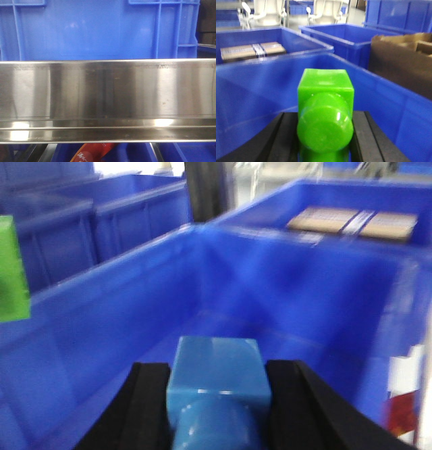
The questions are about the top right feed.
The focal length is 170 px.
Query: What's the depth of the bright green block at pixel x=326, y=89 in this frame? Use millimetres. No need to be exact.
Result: 96 mm.
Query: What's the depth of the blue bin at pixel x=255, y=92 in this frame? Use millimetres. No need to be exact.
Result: 444 mm.
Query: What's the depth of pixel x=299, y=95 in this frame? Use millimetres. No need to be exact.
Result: 96 mm.
